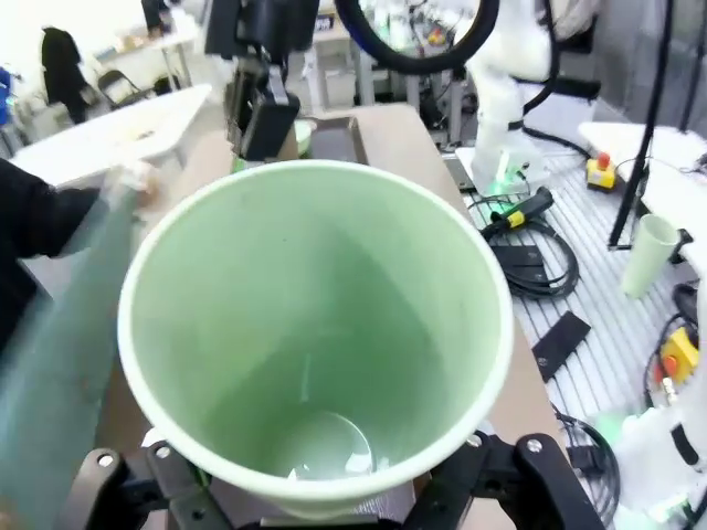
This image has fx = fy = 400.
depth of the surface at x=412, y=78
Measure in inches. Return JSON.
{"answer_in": 87.7}
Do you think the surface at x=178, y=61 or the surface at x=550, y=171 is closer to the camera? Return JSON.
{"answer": "surface at x=550, y=171"}
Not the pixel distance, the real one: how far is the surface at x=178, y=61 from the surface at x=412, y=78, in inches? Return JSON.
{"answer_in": 97.6}
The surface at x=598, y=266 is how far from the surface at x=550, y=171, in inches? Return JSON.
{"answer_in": 14.4}
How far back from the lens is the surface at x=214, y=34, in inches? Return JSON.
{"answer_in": 9.2}
